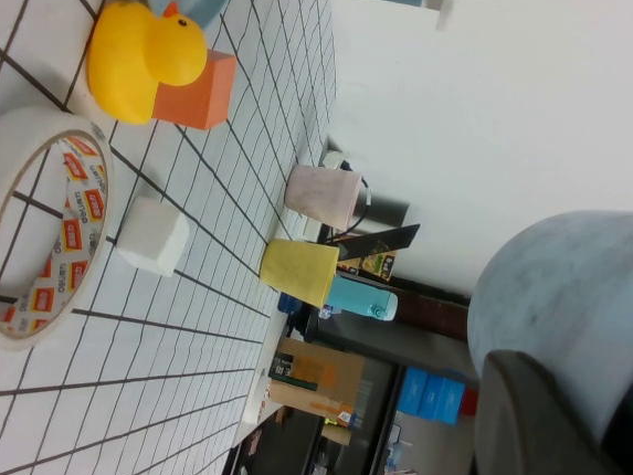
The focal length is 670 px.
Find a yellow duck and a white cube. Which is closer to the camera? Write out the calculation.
Yellow duck: pixel (141, 50), depth: about 28.4 cm
White cube: pixel (154, 235), depth: about 36.7 cm
Comparison: 28.4 < 36.7
Closer: yellow duck
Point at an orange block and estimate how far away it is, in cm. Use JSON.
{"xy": [198, 105], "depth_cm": 34.5}
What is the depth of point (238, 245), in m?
0.67
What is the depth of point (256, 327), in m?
0.91
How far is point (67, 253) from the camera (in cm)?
29.8
